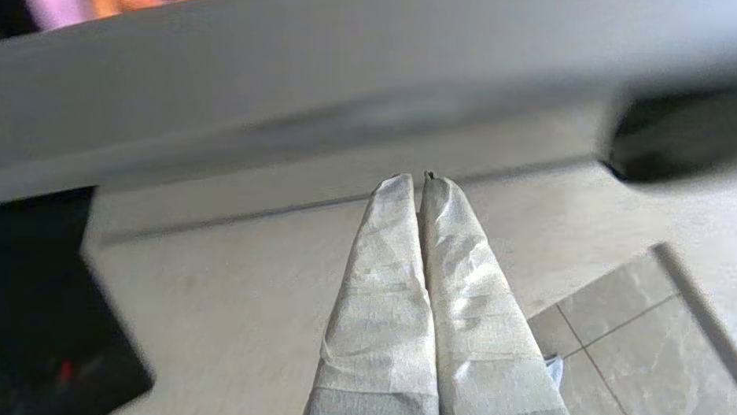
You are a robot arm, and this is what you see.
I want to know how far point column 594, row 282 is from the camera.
14.5 in
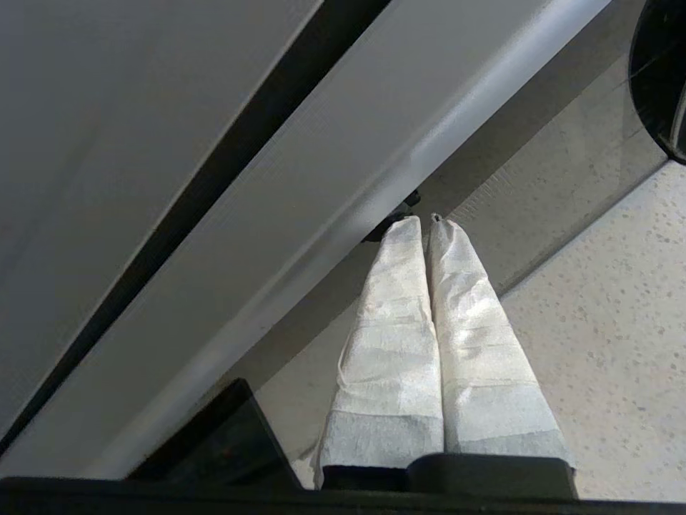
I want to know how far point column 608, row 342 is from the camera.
12.2 in
